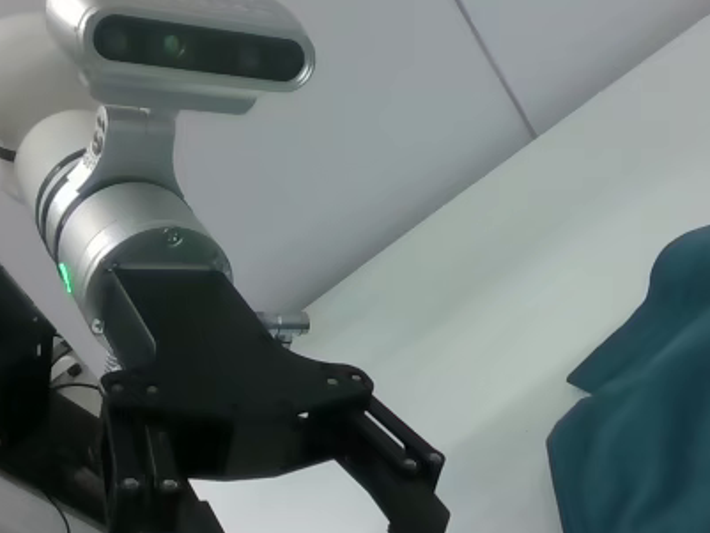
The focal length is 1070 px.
The camera is separated from point x=463, y=445 by 54.8 cm.
Between point x=556, y=459 and point x=248, y=285, the one more in the foreground is point x=556, y=459.
The image puts point x=558, y=62 at a depth of 88.1 cm.
Looking at point x=282, y=241 and point x=655, y=222, what sits nearer the lens is point x=655, y=222.
Between point x=558, y=62 and point x=655, y=222, the distance is 29.4 cm.
Measured in 3D, the distance from point x=463, y=445 to point x=248, y=285 is 35.6 cm.
